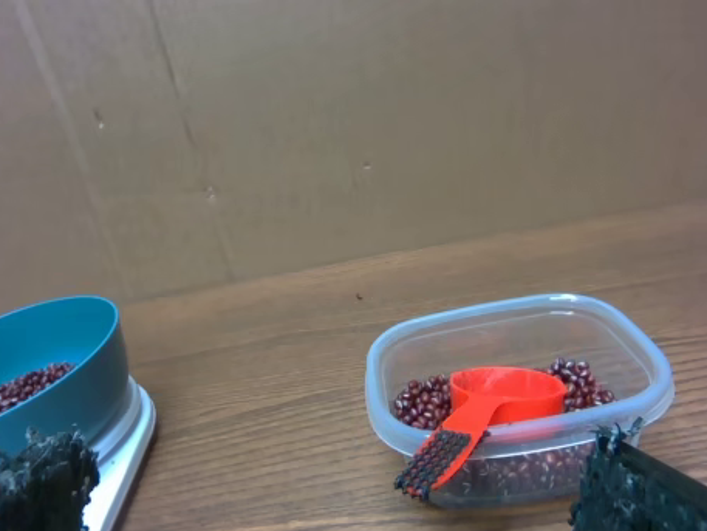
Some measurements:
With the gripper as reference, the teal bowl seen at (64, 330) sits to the left.
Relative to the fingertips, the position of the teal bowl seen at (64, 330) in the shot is higher.
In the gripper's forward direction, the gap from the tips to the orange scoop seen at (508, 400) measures 140 millimetres.
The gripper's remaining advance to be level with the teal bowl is 292 millimetres.
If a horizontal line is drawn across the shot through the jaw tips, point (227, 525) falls below it.
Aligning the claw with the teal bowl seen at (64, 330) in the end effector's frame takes 239 millimetres left and 146 millimetres down.
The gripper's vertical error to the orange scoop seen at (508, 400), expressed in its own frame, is 96 millimetres down.
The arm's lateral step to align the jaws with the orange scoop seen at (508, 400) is 85 millimetres right.
